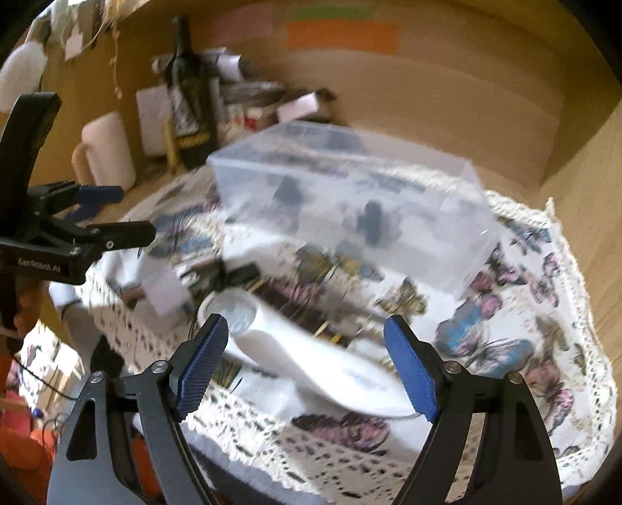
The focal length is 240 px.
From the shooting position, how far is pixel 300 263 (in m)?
0.21

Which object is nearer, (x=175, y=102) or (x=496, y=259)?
(x=496, y=259)

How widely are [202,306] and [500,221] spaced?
1.258 ft

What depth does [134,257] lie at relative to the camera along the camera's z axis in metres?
0.21

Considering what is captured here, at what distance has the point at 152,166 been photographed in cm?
40.7

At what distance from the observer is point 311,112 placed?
0.34m

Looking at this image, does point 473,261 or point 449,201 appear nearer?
point 473,261

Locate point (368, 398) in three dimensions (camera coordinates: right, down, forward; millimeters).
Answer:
(34, 76, 111)

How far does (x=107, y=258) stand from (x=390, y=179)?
0.38 m

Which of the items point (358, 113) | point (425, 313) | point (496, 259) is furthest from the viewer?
point (358, 113)

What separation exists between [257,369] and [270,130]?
0.27 m

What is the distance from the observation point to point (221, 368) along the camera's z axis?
13.9 cm

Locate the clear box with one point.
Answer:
(350,202)

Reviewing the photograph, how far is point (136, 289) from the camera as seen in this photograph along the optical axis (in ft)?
0.57

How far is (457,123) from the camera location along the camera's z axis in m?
0.30

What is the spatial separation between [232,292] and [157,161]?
0.46 m

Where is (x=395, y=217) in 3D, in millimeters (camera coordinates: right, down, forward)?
(66, -29, 163)

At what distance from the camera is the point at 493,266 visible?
20.4 cm
